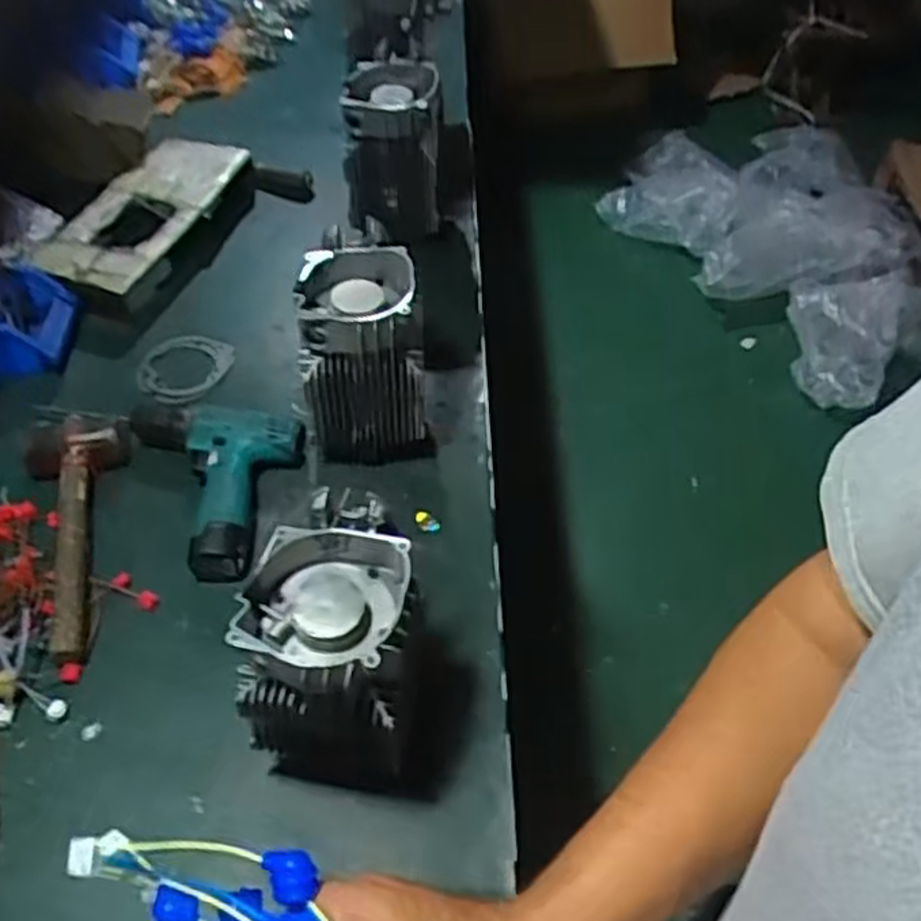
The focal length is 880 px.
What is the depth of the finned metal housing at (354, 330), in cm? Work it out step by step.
Edges: (337, 226), (357, 463)
Real size ≈ 25.0 cm
Apparent size = √((357 - 337)² + (463 - 226)²) = 238 px
Distance from the camera = focal length · real size / apparent size = 880 · 25.0 / 238 = 92.4 cm
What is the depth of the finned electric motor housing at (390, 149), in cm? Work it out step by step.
Edges: (393, 56), (393, 239)
Real size ≈ 24.5 cm
Apparent size = 239 - 56 = 183 px
Distance from the camera = focal length · real size / apparent size = 880 · 24.5 / 183 = 117.8 cm
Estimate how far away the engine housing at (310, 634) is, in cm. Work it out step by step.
Edges: (329, 488), (314, 776)
Real size ≈ 22.9 cm
Apparent size = √((329 - 314)² + (776 - 488)²) = 288 px
Distance from the camera = focal length · real size / apparent size = 880 · 22.9 / 288 = 70.0 cm
